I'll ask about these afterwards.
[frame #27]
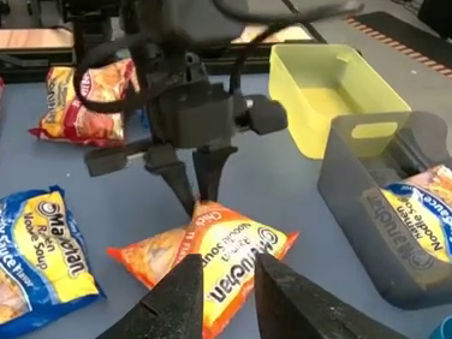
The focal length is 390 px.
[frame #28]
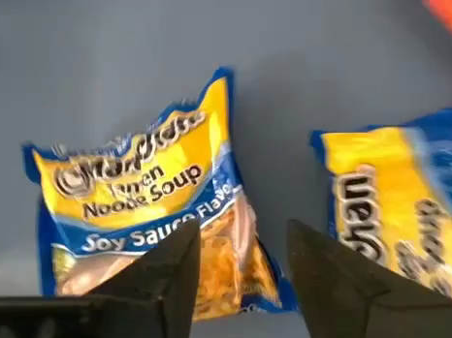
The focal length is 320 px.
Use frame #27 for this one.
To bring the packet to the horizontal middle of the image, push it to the right.
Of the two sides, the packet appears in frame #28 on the left.
